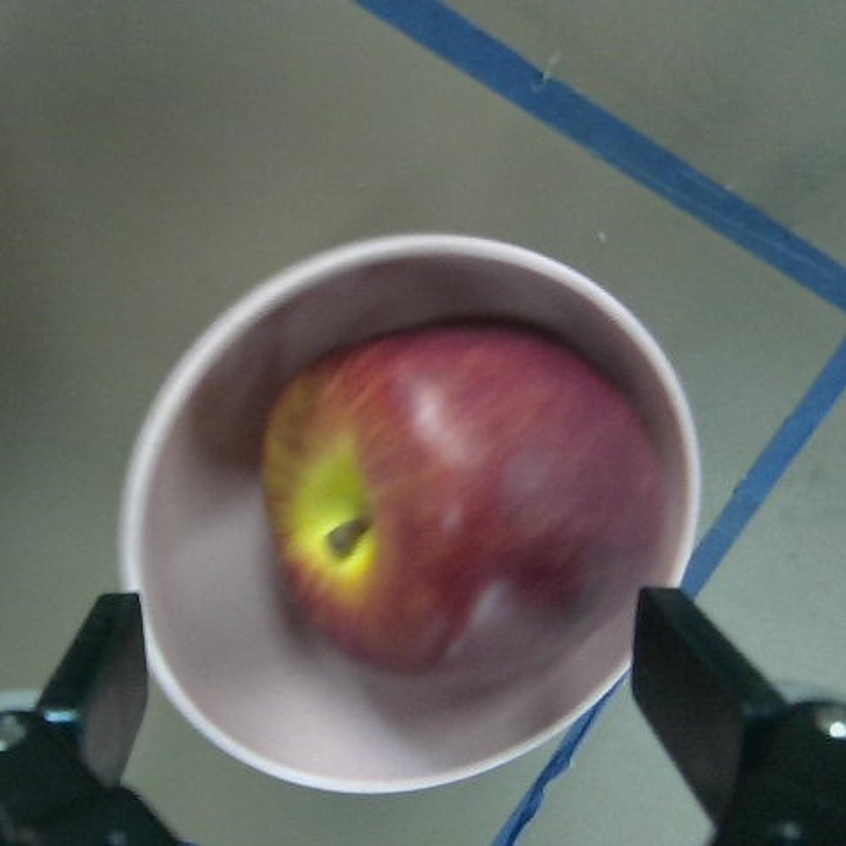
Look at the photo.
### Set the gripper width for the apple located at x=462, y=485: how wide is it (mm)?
84

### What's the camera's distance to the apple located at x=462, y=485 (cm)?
15.3

